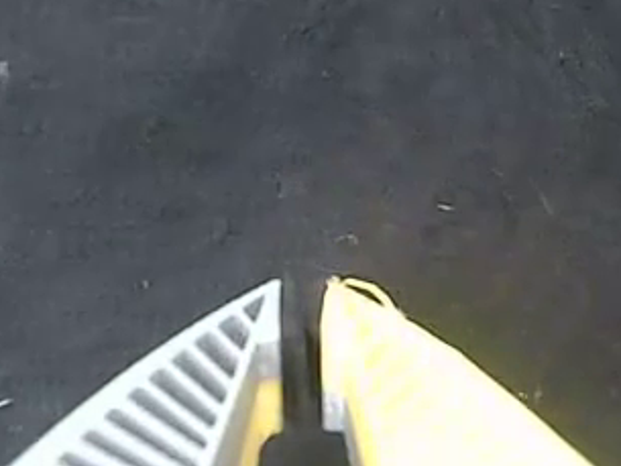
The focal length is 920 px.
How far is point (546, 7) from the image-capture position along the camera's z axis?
0.158m

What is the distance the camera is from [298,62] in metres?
0.154

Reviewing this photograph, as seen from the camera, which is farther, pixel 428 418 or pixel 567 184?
pixel 567 184

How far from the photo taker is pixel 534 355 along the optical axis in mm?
154

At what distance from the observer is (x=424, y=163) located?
0.507ft

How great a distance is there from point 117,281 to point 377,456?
6.4 cm

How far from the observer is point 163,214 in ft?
0.496

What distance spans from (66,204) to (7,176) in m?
0.010

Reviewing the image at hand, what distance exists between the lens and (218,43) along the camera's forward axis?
0.504 ft

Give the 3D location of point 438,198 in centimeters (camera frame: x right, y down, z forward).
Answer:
(2.1, -0.6, 15.4)

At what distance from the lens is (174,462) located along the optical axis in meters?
0.097

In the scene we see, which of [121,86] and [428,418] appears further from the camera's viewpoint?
[121,86]

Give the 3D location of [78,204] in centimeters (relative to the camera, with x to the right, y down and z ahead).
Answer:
(-3.7, -0.5, 15.0)

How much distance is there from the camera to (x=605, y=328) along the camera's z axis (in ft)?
0.508

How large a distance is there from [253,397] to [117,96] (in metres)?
0.061

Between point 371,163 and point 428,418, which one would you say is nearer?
point 428,418

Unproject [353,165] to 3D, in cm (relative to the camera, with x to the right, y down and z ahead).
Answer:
(0.7, -1.1, 15.4)

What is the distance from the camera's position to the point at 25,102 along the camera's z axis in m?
0.151

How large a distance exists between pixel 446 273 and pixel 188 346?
0.053 meters

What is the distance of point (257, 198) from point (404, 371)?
1.88 inches
